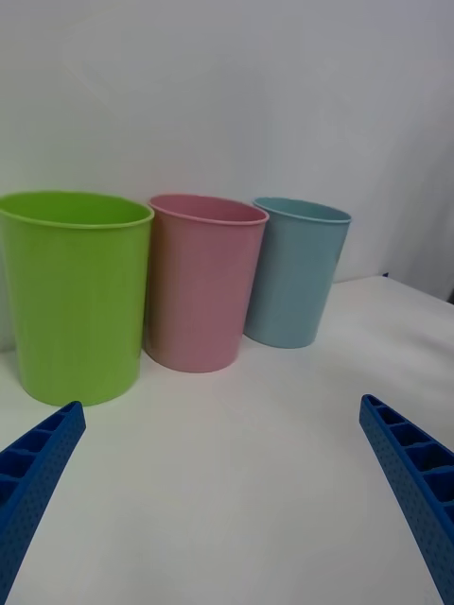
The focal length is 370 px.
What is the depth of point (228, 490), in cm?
36.7
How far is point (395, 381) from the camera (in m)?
0.58
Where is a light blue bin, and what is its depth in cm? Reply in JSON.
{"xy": [300, 252], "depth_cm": 56.8}
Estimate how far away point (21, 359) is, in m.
0.43
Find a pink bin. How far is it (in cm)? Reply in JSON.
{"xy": [202, 267], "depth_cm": 46.7}
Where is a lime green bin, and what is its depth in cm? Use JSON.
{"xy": [76, 285], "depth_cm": 38.3}
